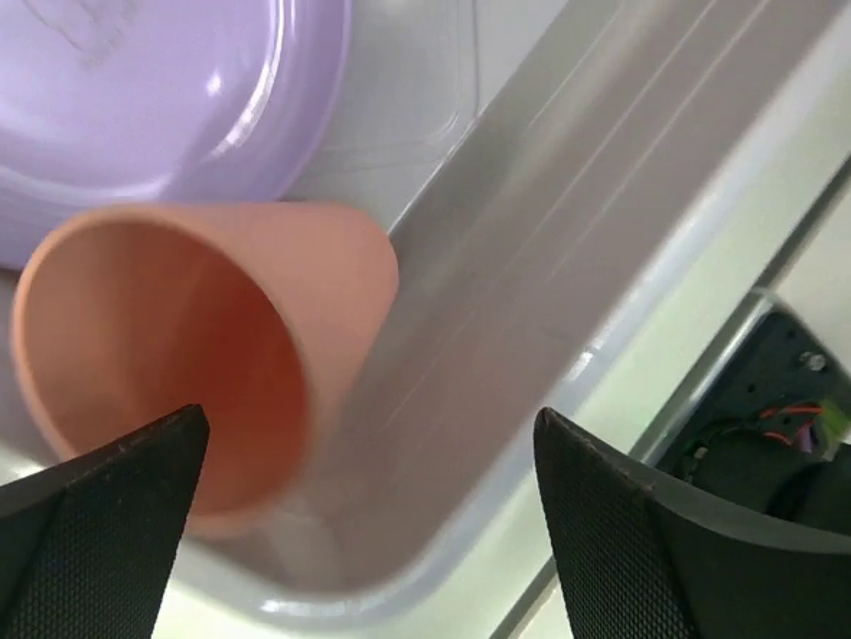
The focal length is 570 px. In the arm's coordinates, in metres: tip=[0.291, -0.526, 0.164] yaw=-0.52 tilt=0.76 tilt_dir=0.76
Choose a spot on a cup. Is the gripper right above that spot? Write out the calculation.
Cup: at (108, 335)
Where the gripper would land: (306, 343)
Error right in the picture ≈ -0.067 m
Error up in the picture ≈ 0.019 m
Picture right, in the arm's axes = (cos(yaw), sin(yaw)) = (cos(-0.52), sin(-0.52)) = (0.868, -0.497)
Picture up, in the arm's axes = (-sin(yaw), cos(yaw)) = (0.497, 0.868)
Move = error right * picture right + error up * picture up = -0.067 * (0.868, -0.497) + 0.019 * (0.497, 0.868) = (-0.049, 0.050) m
Target = tip + move = (0.291, -0.526) + (-0.049, 0.050) = (0.242, -0.476) m
Length of the move = sqrt((-0.049)^2 + 0.050^2) = 0.070 m
Lined up (within 0.02 m)? 0.070 >= 0.02, so no
